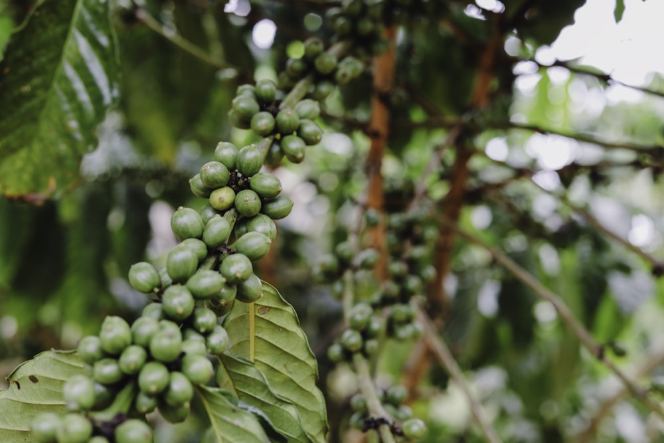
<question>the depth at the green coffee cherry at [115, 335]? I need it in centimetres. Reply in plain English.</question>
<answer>26.8 cm from the camera.</answer>
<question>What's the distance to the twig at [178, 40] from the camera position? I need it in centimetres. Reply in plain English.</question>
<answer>It's about 46.3 cm away.</answer>
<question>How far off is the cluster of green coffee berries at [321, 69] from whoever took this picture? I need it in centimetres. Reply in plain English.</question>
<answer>Somewhere near 38.0 cm.</answer>
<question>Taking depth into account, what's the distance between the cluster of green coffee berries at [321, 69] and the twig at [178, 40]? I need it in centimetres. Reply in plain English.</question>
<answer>I'd say 12.4 cm.</answer>
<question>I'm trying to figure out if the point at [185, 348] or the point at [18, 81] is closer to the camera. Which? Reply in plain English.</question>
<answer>It's the point at [185, 348].</answer>
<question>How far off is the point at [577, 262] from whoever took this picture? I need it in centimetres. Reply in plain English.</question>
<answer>Somewhere near 61.8 cm.</answer>
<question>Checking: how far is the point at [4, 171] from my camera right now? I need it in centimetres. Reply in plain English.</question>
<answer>39.3 cm from the camera.</answer>
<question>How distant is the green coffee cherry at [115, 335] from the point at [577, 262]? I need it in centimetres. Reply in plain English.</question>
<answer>It's about 44.1 cm.</answer>
